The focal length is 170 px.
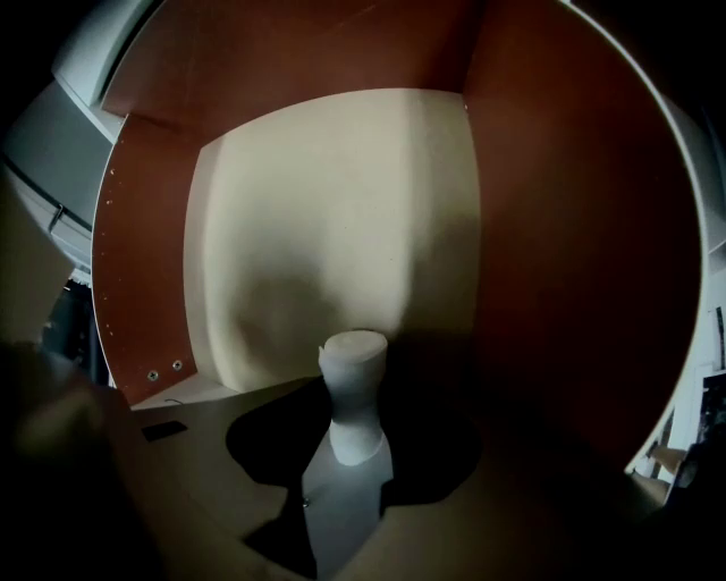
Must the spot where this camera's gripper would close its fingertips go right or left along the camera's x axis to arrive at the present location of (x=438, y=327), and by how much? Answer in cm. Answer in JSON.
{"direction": "right", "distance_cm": 5.7}

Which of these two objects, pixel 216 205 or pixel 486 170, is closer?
pixel 486 170

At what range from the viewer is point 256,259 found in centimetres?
12.1

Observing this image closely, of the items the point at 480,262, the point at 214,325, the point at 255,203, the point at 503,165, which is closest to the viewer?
the point at 503,165

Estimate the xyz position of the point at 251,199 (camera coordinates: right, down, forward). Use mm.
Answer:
(-90, -77, 116)

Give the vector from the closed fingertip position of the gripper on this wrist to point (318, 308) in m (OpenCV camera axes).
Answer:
(-0.023, -0.043, 0.010)

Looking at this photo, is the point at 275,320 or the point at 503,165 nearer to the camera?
the point at 503,165

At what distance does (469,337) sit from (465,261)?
50 mm

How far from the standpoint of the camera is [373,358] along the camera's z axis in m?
0.094

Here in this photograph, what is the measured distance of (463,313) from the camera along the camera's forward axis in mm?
101

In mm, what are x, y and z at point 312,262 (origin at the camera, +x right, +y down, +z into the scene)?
(-34, -21, 114)

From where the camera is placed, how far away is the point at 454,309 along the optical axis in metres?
0.102

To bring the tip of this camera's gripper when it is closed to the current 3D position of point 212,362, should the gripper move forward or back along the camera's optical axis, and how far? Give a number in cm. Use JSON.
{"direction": "forward", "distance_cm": 3.8}

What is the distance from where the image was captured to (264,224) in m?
0.116

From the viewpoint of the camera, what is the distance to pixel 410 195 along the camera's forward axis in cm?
9.8

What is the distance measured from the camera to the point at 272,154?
0.108 m

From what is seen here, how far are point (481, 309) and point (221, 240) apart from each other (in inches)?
8.21

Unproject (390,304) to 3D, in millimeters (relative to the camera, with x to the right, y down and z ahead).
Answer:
(18, 7, 109)

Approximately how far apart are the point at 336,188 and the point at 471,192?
89 mm

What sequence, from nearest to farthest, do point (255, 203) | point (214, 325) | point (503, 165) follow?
point (503, 165)
point (255, 203)
point (214, 325)

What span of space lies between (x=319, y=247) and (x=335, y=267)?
0.017 metres

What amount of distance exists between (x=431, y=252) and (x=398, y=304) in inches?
1.53

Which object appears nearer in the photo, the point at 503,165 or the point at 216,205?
the point at 503,165

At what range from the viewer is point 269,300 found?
0.402 feet

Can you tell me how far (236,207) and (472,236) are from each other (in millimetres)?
182

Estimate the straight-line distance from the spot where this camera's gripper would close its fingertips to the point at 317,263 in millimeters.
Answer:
77

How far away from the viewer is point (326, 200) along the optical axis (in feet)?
0.351
